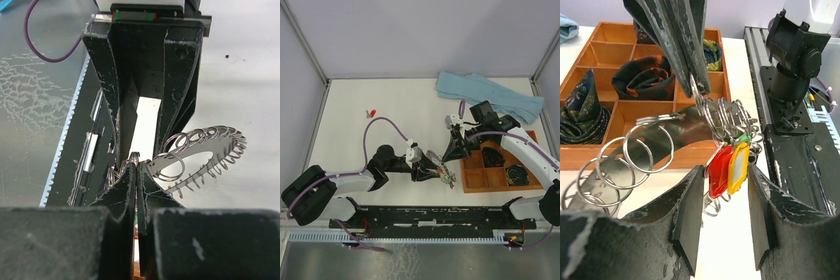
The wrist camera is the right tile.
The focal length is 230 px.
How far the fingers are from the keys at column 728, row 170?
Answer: approx. 0.005 meters
